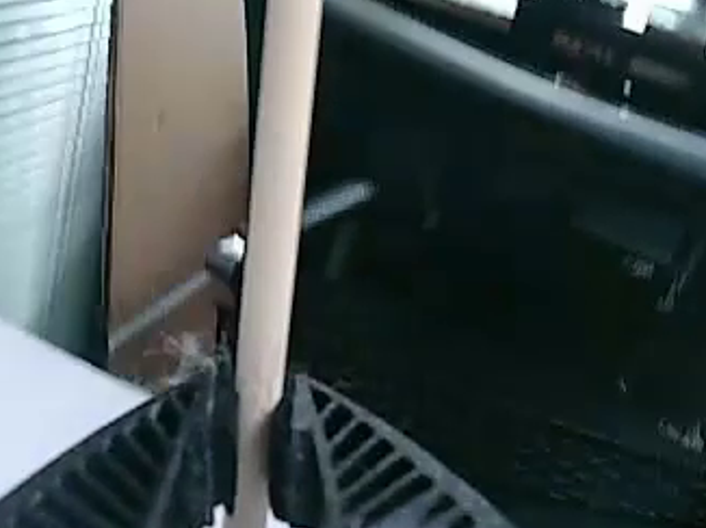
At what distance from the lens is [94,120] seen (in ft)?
3.95

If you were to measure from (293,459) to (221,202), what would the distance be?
4.092 feet

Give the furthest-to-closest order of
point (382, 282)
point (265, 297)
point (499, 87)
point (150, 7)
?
point (150, 7)
point (382, 282)
point (499, 87)
point (265, 297)

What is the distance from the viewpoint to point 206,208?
131.9 centimetres

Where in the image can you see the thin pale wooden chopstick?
[291,44]

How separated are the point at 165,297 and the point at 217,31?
0.35m

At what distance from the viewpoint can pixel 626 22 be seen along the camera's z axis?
1.10 metres

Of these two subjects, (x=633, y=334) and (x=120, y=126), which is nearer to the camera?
(x=633, y=334)

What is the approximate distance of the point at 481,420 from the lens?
0.70 metres

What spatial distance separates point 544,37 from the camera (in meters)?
1.16

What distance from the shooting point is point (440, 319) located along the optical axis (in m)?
0.68

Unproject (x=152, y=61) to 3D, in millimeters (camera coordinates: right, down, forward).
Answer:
(-234, -237, 1124)

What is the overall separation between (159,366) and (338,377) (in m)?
0.60

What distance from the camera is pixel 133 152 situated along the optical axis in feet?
3.76

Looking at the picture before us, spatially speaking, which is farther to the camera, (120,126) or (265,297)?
(120,126)

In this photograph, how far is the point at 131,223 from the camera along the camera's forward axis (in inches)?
46.67

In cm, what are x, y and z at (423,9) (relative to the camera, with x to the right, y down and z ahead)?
(10.4, -37.8, 144.9)

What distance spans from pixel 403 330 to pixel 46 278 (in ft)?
2.35
